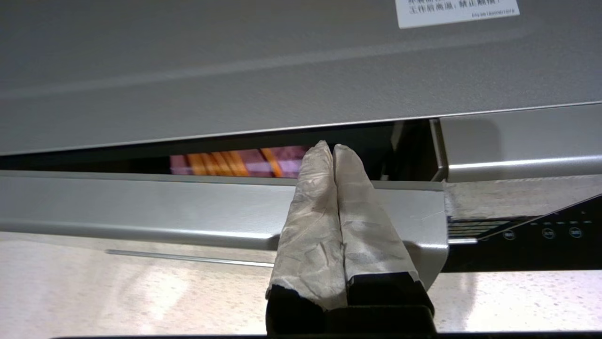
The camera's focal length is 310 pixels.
> Depth reading at the surface at (x=445, y=316)? Give it in mm. Roughly is fine. Number only.
359
> Depth reading at the surface at (x=143, y=310)? Give it in mm. Roughly is fine. Number only.
403
> Depth reading at the surface at (x=164, y=316)? Give it in mm. Roughly is fine. Number only.
397
